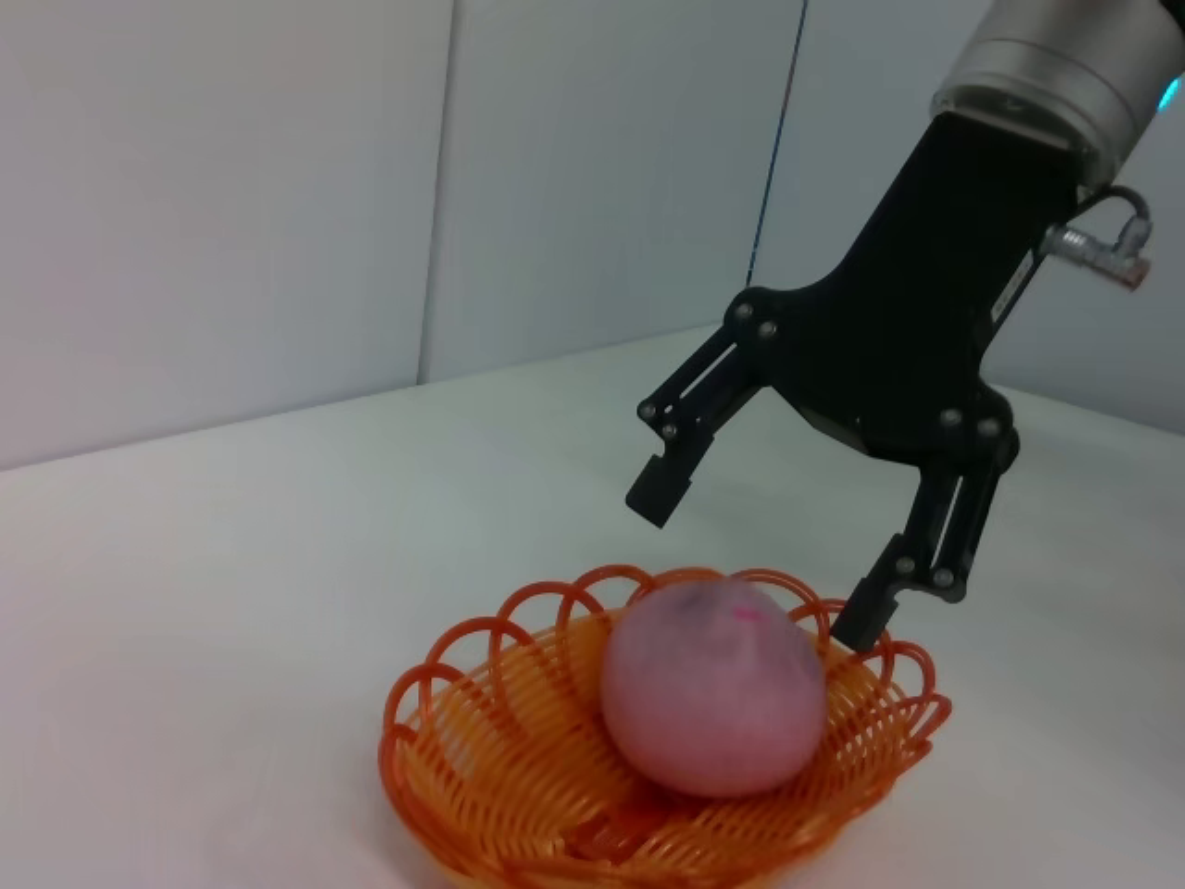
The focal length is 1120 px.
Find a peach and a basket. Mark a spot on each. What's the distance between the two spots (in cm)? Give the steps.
Peach: at (713, 688), depth ≈ 30.1 cm
Basket: at (473, 780), depth ≈ 29.5 cm
Offset across the image ≈ 6.7 cm
Depth offset = 30.1 − 29.5 = 0.6 cm
Straight-line distance = √(offset across the image² + depth offset²) = √(6.7² + 0.6²) = 6.7 cm
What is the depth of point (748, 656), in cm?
30.5
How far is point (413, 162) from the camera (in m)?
0.58
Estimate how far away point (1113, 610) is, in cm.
48.5
